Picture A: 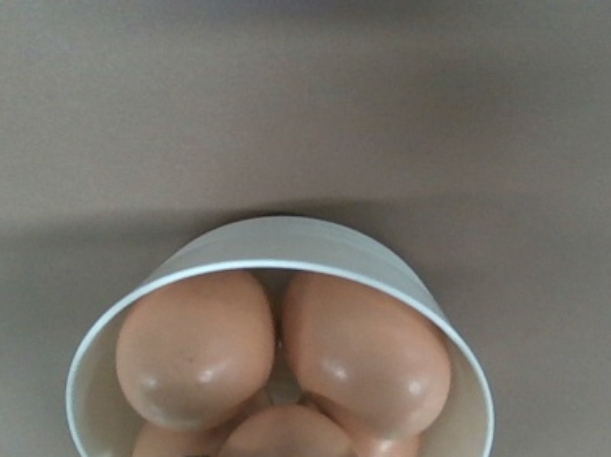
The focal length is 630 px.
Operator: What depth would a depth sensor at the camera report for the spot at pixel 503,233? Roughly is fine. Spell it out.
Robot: nineteen centimetres
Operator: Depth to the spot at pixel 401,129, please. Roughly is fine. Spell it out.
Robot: eighteen centimetres
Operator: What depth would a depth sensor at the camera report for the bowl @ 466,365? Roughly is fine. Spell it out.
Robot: seventeen centimetres
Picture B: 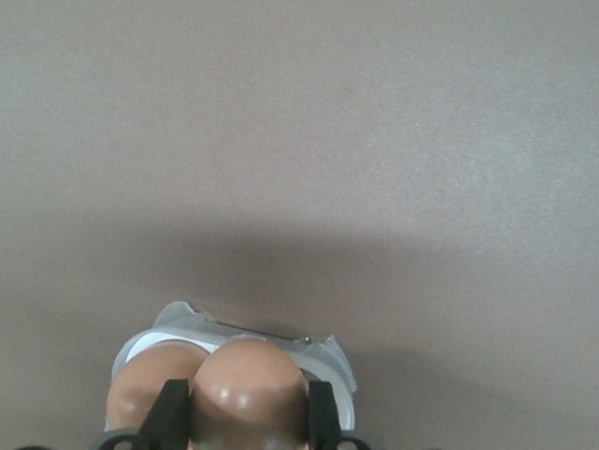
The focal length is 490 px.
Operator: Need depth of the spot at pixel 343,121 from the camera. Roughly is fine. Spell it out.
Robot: twenty-two centimetres
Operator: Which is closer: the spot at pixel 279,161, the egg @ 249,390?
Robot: the egg @ 249,390
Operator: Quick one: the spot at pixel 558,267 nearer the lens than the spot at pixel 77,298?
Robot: yes
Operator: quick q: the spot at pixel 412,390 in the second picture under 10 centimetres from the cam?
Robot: no
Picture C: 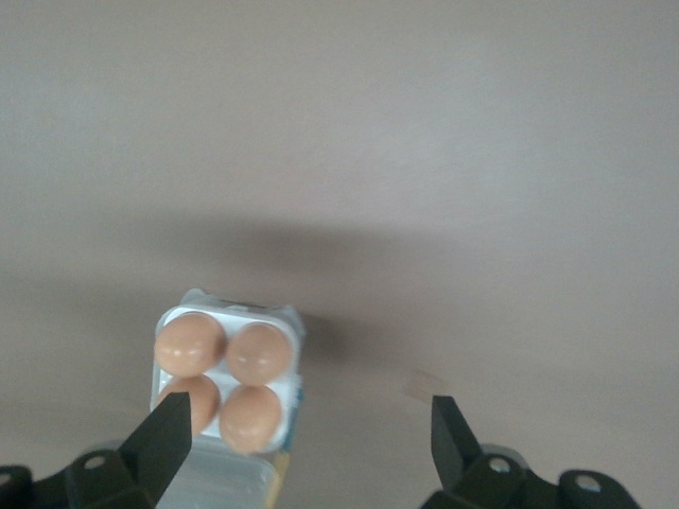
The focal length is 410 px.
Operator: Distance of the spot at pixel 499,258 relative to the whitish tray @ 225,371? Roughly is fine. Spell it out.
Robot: twenty-one centimetres
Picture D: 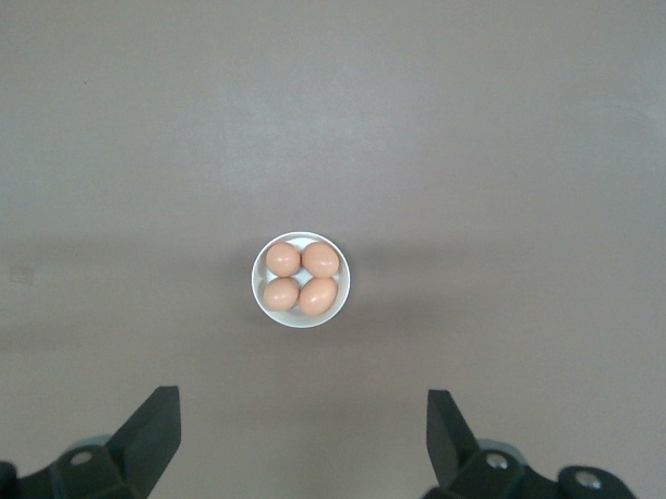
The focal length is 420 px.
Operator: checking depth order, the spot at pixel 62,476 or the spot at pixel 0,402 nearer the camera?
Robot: the spot at pixel 62,476
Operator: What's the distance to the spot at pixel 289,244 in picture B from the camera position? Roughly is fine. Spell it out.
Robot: twenty-two centimetres
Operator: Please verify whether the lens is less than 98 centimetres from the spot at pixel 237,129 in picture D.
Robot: yes
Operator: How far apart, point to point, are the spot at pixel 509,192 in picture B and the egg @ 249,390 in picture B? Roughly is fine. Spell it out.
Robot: fourteen centimetres
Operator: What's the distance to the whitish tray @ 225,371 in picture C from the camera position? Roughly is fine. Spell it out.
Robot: twenty-nine centimetres
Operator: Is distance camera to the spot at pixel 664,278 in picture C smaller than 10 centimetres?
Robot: no
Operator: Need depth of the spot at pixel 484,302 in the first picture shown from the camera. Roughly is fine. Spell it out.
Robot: twenty centimetres
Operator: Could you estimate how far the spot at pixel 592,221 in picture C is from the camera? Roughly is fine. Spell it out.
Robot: twenty-nine centimetres
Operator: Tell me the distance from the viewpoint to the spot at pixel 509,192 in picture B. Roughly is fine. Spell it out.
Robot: twenty-one centimetres
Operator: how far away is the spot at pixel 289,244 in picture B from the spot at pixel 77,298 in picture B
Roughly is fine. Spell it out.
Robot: eleven centimetres
